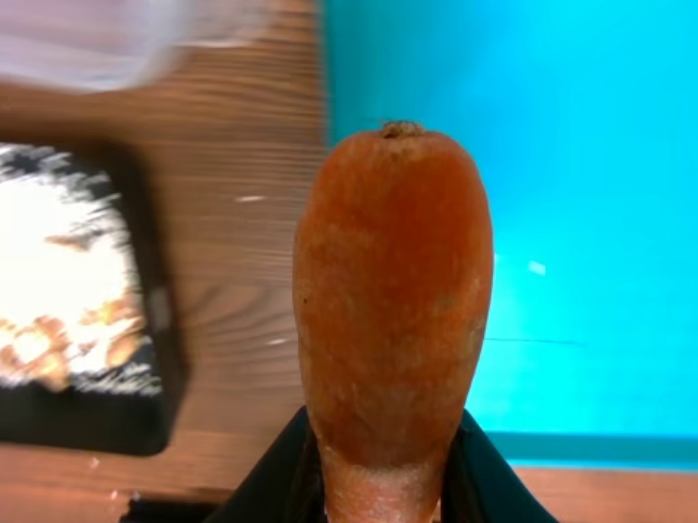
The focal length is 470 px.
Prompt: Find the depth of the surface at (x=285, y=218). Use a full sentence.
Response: Looking through the camera, the surface at (x=285, y=218) is about 9.6 inches away.

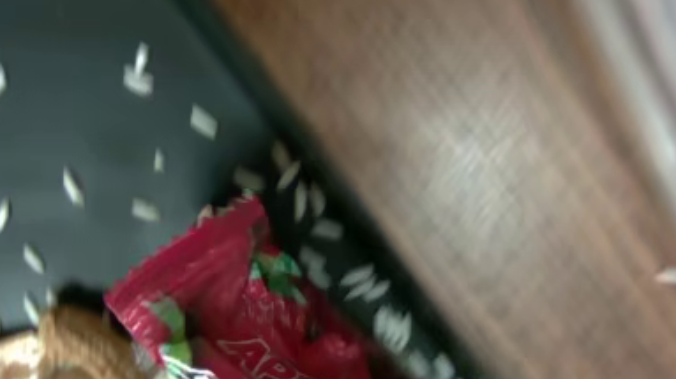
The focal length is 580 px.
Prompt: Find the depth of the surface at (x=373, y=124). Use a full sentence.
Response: Looking through the camera, the surface at (x=373, y=124) is about 4.9 inches away.

